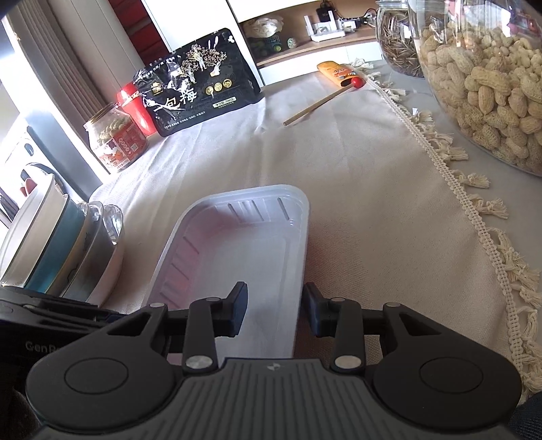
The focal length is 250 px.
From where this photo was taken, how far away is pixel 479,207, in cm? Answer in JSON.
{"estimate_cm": 15.4}
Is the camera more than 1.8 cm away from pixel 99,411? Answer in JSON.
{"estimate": true}
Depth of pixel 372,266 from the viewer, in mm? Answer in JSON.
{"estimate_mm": 166}
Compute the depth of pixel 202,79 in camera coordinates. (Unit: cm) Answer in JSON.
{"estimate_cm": 40.9}
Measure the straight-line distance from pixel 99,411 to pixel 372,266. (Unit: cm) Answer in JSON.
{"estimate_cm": 17.1}
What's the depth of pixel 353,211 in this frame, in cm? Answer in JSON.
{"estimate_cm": 20.2}
